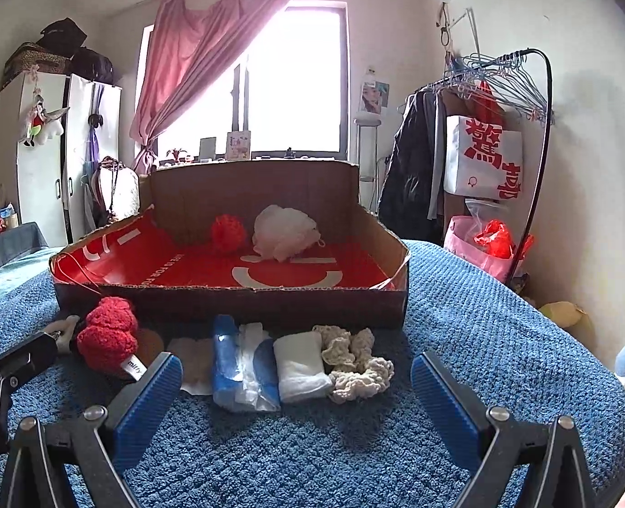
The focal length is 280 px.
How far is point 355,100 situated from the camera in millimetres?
1761

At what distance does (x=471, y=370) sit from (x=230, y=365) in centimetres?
16.8

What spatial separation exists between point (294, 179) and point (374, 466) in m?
0.395

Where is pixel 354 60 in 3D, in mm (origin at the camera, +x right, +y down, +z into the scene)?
(329, -1427, 1675)

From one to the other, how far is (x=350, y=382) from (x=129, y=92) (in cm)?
253.2

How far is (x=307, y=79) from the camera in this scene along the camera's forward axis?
1.817 metres

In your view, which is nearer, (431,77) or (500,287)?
(500,287)

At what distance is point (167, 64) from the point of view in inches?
63.24

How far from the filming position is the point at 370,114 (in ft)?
5.832

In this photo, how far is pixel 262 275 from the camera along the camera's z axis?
32.7 centimetres

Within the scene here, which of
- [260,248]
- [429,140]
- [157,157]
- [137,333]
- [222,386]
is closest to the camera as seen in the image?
[222,386]

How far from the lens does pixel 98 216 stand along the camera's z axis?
1425 mm

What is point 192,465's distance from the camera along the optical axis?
0.096m

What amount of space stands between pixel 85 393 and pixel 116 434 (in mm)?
129

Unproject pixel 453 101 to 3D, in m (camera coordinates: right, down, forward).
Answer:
(0.593, -0.642, 0.929)

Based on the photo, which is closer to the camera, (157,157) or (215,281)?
(215,281)

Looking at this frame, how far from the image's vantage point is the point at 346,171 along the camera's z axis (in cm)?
42.4

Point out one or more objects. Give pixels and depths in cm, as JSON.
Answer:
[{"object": "cardboard box", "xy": [231, 298], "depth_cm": 20.0}]
